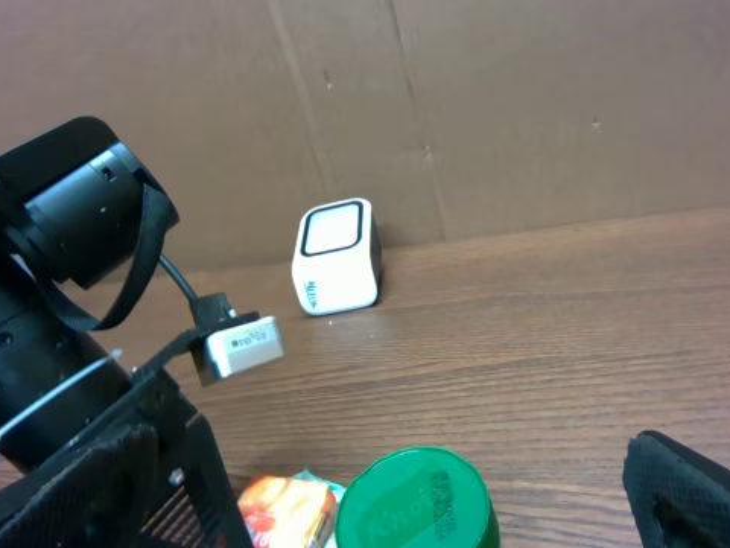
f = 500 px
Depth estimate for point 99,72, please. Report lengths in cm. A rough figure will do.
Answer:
70
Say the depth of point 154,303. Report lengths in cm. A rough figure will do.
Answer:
74
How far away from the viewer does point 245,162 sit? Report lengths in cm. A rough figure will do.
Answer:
69
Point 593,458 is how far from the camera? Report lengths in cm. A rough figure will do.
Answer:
29
